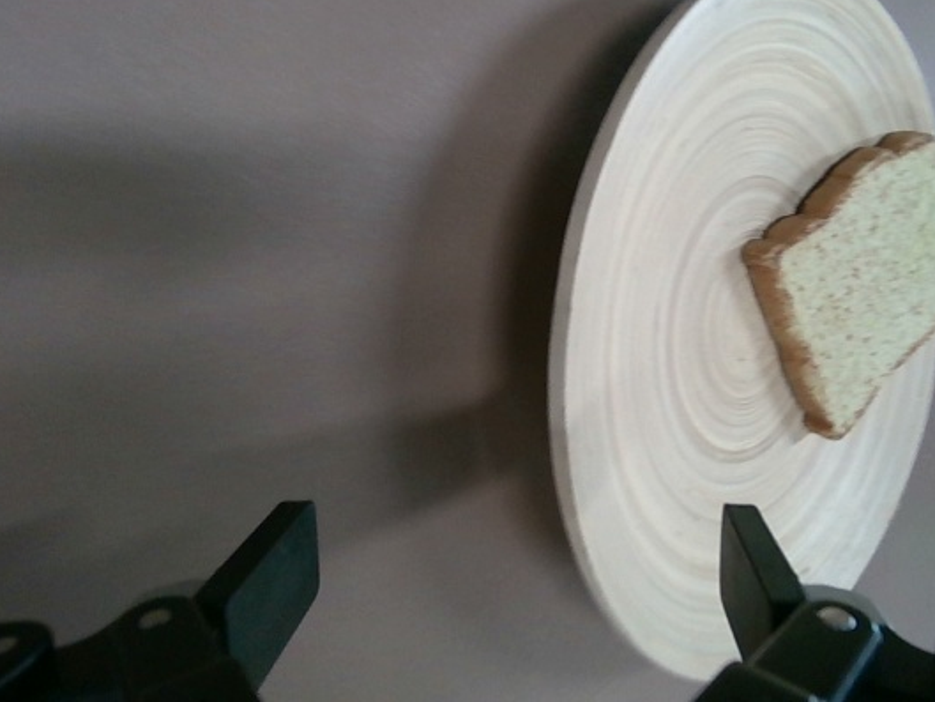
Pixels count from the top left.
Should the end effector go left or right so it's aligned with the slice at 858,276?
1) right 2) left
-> 1) right
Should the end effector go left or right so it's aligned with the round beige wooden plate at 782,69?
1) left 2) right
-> 2) right
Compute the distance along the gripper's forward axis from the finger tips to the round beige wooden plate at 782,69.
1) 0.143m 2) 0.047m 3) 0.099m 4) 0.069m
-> 1) 0.143m
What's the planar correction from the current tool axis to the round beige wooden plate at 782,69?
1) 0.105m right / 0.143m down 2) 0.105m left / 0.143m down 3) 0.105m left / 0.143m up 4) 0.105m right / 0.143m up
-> 4) 0.105m right / 0.143m up
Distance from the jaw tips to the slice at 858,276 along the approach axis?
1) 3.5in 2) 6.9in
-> 2) 6.9in
